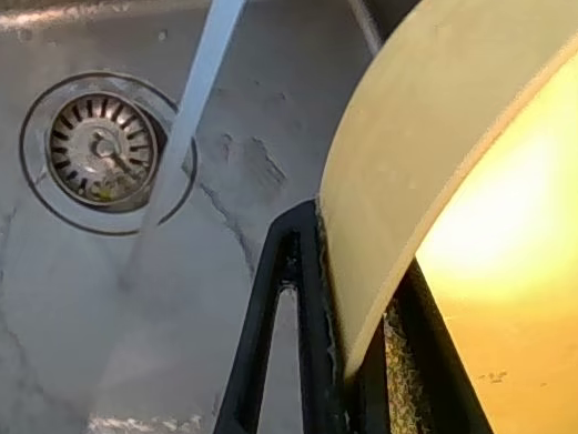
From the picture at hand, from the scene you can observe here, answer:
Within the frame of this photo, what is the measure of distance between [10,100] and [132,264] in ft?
0.447

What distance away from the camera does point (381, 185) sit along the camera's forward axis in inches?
4.10

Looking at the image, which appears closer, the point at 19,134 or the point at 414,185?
the point at 414,185

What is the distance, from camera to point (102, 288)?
455 mm

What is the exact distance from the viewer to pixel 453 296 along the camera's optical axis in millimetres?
164

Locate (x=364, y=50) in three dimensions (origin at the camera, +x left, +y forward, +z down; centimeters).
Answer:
(-5.7, 56.4, -12.7)

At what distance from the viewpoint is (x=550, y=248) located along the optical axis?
6.44 inches

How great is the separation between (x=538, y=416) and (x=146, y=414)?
31.6 centimetres

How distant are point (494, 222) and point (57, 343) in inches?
13.30

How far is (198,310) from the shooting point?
47.0cm

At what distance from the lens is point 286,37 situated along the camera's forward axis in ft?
1.825

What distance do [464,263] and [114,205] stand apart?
0.354 m

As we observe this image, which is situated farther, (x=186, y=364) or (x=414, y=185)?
(x=186, y=364)

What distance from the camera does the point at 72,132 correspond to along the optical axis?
48.5 centimetres

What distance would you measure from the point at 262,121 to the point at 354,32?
4.32 inches

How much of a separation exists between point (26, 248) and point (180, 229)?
0.101 meters

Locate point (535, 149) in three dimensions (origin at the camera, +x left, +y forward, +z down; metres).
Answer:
(-0.051, 0.152, -0.014)

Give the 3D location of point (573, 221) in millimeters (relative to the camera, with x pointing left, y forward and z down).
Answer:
(-62, 161, 1)

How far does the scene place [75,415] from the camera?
419 mm

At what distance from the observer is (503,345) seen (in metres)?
0.166
